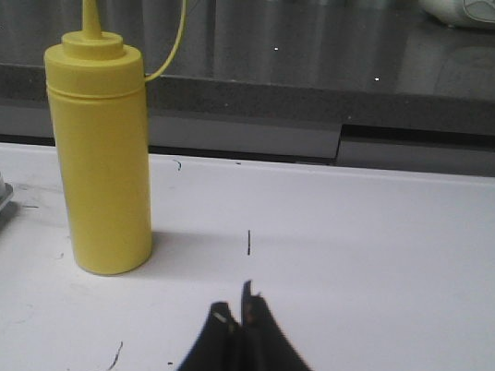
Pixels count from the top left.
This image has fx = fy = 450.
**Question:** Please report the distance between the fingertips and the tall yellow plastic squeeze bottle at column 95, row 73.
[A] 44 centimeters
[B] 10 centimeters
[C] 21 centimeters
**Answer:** C

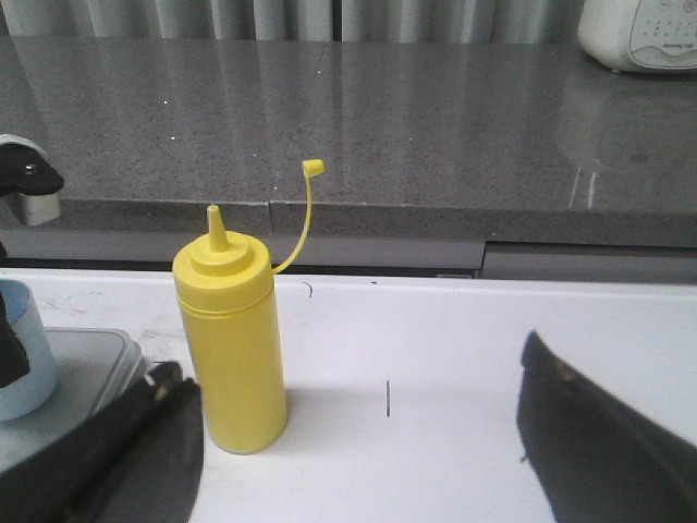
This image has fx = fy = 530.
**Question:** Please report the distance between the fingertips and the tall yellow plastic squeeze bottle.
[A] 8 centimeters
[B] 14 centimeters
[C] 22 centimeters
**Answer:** C

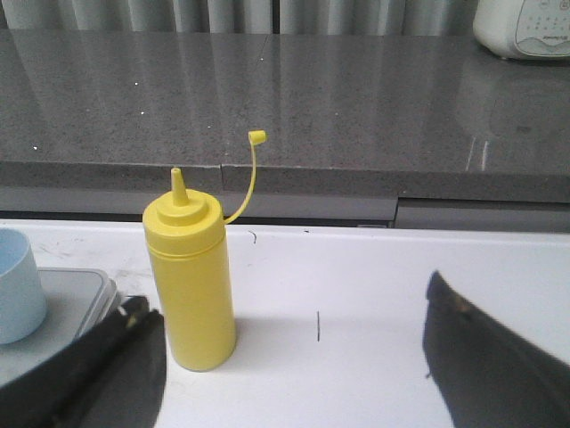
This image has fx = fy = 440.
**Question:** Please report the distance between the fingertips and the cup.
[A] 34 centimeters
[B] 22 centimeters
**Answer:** A

